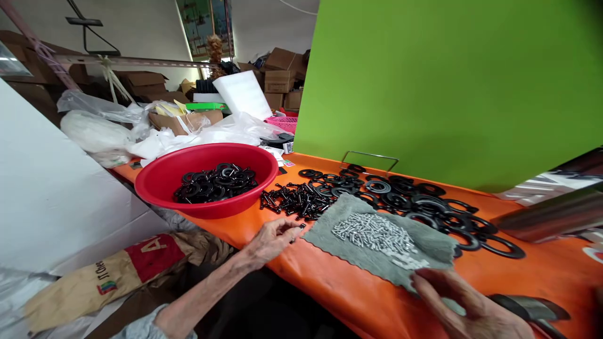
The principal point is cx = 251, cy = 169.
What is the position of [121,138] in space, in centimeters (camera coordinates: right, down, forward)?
(-50.4, -16.0, 57.2)

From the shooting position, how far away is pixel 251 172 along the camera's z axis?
19.72 inches

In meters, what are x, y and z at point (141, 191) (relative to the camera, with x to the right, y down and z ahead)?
(-0.229, 0.060, 0.305)

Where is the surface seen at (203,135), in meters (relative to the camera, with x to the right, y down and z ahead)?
(-0.218, -0.204, 0.677)

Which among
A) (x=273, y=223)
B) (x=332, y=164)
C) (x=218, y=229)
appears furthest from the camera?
(x=332, y=164)

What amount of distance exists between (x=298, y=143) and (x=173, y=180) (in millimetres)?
511

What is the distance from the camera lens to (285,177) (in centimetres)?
52.2

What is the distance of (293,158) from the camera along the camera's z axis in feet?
2.088

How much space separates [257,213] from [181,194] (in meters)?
0.226

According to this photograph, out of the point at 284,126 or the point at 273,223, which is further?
the point at 284,126

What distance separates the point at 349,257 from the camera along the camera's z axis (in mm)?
283

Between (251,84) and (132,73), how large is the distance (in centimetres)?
205.1

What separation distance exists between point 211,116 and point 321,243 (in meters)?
0.821

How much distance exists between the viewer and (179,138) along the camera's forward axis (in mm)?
691

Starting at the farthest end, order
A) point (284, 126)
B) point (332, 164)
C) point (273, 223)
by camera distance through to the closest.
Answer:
1. point (284, 126)
2. point (332, 164)
3. point (273, 223)

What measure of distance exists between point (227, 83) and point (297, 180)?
0.679 meters

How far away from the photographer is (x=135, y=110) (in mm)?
710

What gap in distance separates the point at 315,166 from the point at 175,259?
0.723 meters

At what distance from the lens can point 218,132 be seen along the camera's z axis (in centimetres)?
68.2

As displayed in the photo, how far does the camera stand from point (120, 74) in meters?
1.728

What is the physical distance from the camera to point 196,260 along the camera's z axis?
0.630m
